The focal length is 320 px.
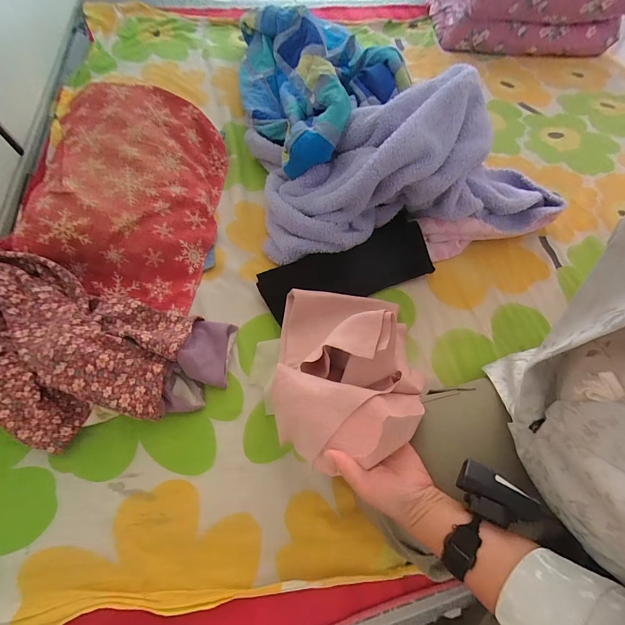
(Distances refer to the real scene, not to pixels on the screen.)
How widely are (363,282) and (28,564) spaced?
0.681m

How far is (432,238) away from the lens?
0.700 meters

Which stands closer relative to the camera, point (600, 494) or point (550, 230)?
point (600, 494)

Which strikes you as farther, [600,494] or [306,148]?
[306,148]

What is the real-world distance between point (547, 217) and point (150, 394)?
2.828 feet

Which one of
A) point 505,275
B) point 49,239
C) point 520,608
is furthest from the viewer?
point 505,275

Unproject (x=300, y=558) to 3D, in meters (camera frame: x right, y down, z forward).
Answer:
(-0.016, 0.336, 0.436)

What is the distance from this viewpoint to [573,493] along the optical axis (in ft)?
0.849

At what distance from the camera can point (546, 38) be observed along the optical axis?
3.822 ft

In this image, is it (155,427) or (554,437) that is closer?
(554,437)

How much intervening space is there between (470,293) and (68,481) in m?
0.829

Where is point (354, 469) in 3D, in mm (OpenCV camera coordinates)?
(47, 172, 352)

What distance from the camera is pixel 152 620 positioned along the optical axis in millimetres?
383

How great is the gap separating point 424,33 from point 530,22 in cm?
35.1

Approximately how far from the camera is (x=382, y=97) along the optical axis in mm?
693

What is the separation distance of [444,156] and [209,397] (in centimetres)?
59.7

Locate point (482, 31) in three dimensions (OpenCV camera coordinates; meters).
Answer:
(0.595, -0.984, 1.118)

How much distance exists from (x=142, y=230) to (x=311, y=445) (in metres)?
0.501

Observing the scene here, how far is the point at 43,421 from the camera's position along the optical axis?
1.447 ft

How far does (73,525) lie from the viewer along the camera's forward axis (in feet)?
1.402

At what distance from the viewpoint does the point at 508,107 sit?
3.472 ft

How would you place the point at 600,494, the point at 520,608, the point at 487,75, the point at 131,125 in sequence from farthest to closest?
the point at 487,75
the point at 131,125
the point at 520,608
the point at 600,494

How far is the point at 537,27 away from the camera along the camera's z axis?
1129mm
